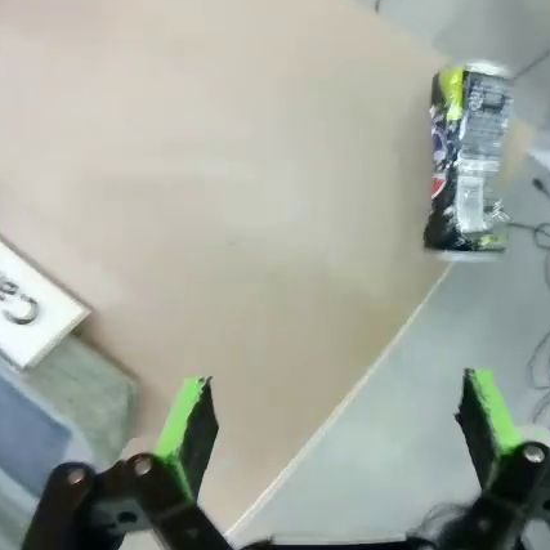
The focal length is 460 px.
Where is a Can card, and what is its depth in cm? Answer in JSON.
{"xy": [7, 300], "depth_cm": 26.6}
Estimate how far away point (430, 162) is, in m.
0.295
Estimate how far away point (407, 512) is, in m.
1.318
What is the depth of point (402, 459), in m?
1.280
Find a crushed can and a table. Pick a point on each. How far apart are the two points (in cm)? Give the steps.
Crushed can: at (469, 164), depth ≈ 25.0 cm
Table: at (175, 126), depth ≈ 29.1 cm
Offset across the image ≈ 18.5 cm
Depth offset = 29.1 − 25.0 = 4.1 cm
Total distance = √(offset across the image² + depth offset²) = √(18.5² + 4.1²) = 18.9 cm
